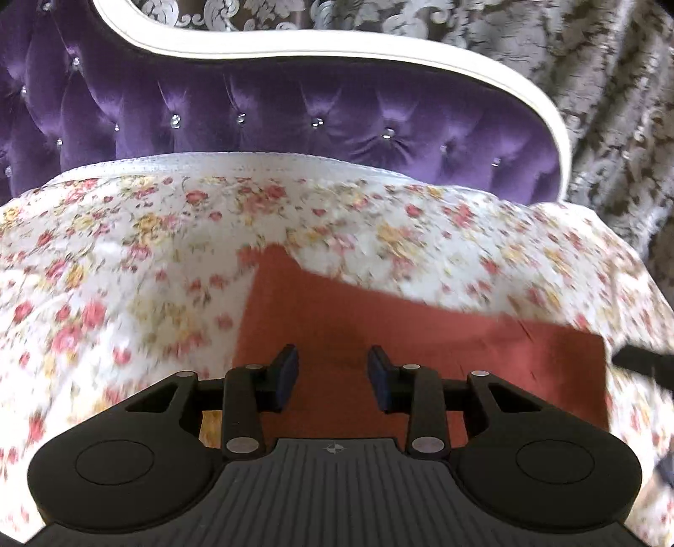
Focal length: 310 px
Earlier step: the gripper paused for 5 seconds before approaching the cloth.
[request] distance from camera to the purple headboard at pixel x=295, y=113?
[reply] The purple headboard at pixel x=295, y=113 appears at a camera distance of 14 inches.
[request] How much distance lies between the spot at pixel x=378, y=337 and the purple headboard at pixel x=295, y=113, point to point?
[reply] The actual distance between the spot at pixel x=378, y=337 and the purple headboard at pixel x=295, y=113 is close to 12 inches.
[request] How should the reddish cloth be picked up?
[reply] Pinch an edge and lift gently
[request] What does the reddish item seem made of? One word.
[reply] Fabric
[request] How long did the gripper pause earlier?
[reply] 5 seconds
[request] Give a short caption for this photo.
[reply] Gripper facing a reddish cloth on a bed
